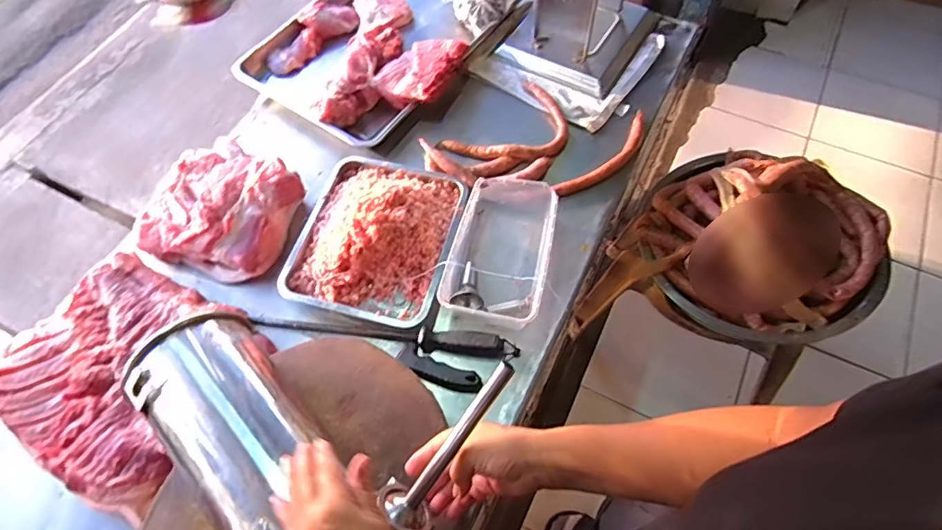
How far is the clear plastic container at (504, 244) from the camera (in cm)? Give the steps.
Edge pixels: (520, 178), (483, 321)
True span ≈ 24.5 cm
Span in the image = √((520 - 483)² + (321 - 178)²) = 148 px
Focal length ≈ 530 px
Depth = focal length × true span / span in the image = 530 × 24.5 / 148 = 87.7 cm
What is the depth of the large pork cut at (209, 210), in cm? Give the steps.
Edge pixels: (156, 186), (285, 242)
True span ≈ 24.9 cm
Span in the image = √((285 - 156)² + (242 - 186)²) = 141 px
Depth = focal length × true span / span in the image = 530 × 24.9 / 141 = 93.6 cm
